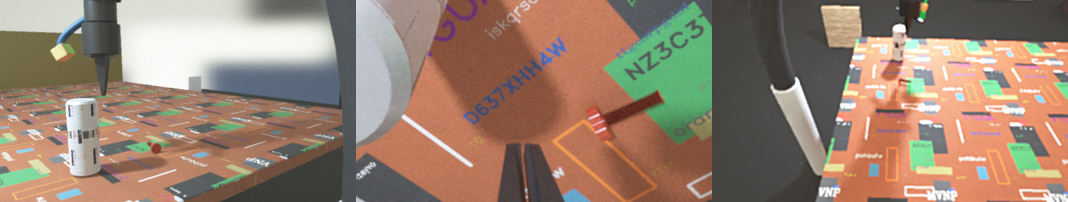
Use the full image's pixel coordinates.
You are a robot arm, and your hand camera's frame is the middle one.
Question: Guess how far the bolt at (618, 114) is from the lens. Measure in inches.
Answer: It's 9.6in away.

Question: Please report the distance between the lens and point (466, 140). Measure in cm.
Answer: About 26.8cm.

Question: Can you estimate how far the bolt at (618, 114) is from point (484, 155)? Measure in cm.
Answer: Straight line: 10.4cm.

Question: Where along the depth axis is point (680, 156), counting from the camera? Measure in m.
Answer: 0.291m or so.

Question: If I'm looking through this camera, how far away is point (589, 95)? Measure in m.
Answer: I'd say 0.252m.

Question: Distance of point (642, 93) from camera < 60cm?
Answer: yes

